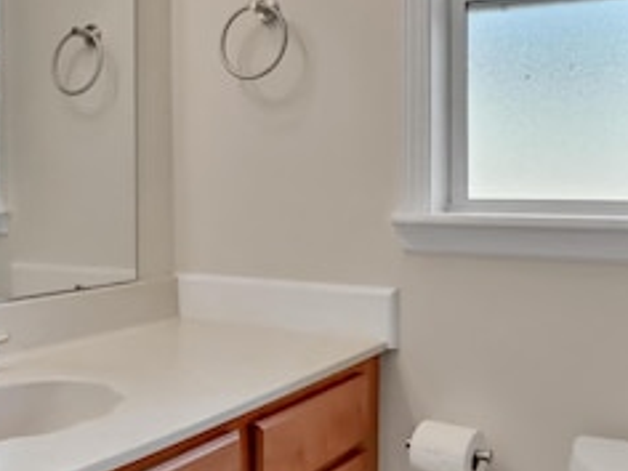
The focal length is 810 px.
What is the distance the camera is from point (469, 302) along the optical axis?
1.77 m

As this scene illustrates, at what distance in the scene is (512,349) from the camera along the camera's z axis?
1.74 metres

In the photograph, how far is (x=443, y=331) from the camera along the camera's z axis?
1.80 metres

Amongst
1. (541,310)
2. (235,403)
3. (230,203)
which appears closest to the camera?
(235,403)

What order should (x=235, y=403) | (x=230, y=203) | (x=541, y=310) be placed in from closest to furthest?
(x=235, y=403), (x=541, y=310), (x=230, y=203)

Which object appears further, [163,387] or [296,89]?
[296,89]

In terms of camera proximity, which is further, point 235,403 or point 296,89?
point 296,89

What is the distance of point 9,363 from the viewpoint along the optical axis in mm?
1638

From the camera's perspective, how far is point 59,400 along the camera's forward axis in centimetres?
152

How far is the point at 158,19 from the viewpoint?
205 cm

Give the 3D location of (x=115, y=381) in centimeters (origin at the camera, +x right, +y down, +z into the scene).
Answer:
(-37, 27, 150)

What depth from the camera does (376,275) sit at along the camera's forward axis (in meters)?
1.87

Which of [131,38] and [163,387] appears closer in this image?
[163,387]

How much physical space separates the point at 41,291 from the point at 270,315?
1.78 ft

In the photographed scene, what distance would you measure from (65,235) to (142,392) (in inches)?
22.3

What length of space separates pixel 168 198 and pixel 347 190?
1.69 ft

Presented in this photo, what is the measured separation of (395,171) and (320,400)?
53 centimetres

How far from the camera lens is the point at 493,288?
5.71 ft

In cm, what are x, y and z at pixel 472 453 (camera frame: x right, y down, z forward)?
(32, 44, 172)

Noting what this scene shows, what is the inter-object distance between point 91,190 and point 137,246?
0.67 ft

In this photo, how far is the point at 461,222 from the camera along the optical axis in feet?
5.63

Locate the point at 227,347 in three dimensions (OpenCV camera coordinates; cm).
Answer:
(-19, 24, 178)

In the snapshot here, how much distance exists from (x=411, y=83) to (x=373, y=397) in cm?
70
